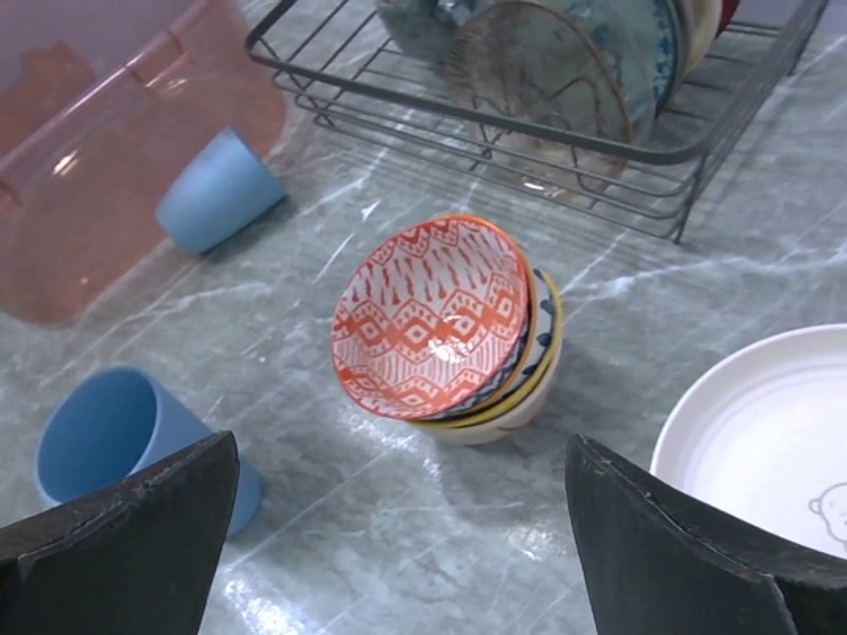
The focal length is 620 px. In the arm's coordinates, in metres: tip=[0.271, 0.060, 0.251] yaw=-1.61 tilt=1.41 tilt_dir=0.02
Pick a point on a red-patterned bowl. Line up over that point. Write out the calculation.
Red-patterned bowl: pixel (430, 314)
Going straight down, the gripper lands at: (549, 610)
Gap right in the image ≈ -0.046 m
Gap up in the image ≈ 0.162 m
Image right, in the arm's axes = (cos(yaw), sin(yaw)) = (cos(-1.61), sin(-1.61)) = (-0.039, -0.999)
Image up, in the arm's axes = (-sin(yaw), cos(yaw)) = (0.999, -0.039)
Move = gap right × image right + gap up × image up = -0.046 × (-0.039, -0.999) + 0.162 × (0.999, -0.039) = (0.164, 0.040) m
New position = tip + move = (0.271, 0.060) + (0.164, 0.040) = (0.435, 0.100) m
Distance to move = √(0.164² + 0.040²) = 0.169 m
Lined up already (within 0.02 m)? 0.169 ≥ 0.02, so no
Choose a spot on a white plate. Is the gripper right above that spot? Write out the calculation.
White plate: pixel (789, 438)
Going straight down, the gripper lands at: (549, 610)
Gap right in the image ≈ 0.138 m
Gap up in the image ≈ 0.075 m
Image right, in the arm's axes = (cos(yaw), sin(yaw)) = (cos(-1.61), sin(-1.61)) = (-0.039, -0.999)
Image up, in the arm's axes = (-sin(yaw), cos(yaw)) = (0.999, -0.039)
Move = gap right × image right + gap up × image up = 0.138 × (-0.039, -0.999) + 0.075 × (0.999, -0.039) = (0.070, -0.141) m
New position = tip + move = (0.271, 0.060) + (0.070, -0.141) = (0.341, -0.081) m
Distance to move = √(0.070² + (-0.141)²) = 0.157 m
Lined up (within 0.02 m)? 0.157 ≥ 0.02, so no
